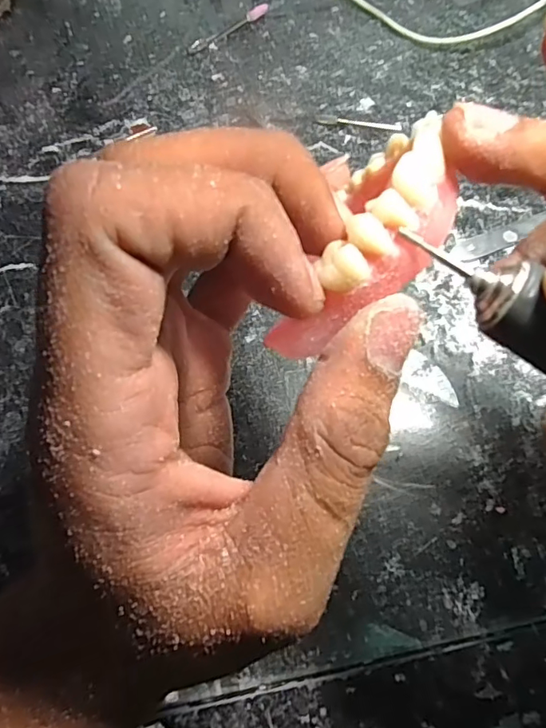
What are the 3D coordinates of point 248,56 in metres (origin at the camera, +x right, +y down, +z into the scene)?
(-0.016, -0.199, 0.313)

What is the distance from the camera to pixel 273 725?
0.20 m

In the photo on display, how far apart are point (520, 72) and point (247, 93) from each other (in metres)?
0.17

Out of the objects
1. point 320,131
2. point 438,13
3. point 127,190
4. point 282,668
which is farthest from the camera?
point 438,13

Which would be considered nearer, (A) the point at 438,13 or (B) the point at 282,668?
(B) the point at 282,668

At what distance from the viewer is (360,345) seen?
9.9 cm

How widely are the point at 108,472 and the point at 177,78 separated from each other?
0.973 feet

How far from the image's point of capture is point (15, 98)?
30.6cm

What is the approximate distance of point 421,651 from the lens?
0.21 meters

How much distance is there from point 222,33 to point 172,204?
0.31 m

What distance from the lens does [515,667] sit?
0.21 meters

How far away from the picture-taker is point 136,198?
0.249 ft

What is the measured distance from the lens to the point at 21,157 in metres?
0.29

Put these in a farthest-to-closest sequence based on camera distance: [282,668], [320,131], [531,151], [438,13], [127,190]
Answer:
[438,13], [320,131], [282,668], [531,151], [127,190]

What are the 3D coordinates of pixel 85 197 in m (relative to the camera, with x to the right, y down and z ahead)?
(-0.027, -0.025, 0.075)

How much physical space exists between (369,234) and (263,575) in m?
0.07

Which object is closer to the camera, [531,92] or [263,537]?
[263,537]

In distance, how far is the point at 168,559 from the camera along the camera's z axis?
102 millimetres

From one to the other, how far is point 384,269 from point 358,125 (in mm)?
232

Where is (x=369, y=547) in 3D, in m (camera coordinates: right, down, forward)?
(0.040, 0.075, 0.220)

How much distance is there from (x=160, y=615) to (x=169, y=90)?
298 mm

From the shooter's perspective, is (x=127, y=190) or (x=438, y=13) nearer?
(x=127, y=190)

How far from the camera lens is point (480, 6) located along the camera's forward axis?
0.32 meters
